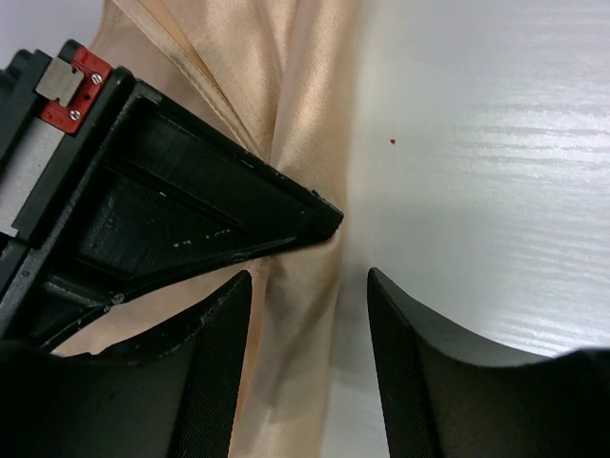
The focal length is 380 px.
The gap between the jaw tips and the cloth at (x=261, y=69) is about 3.7 inches.
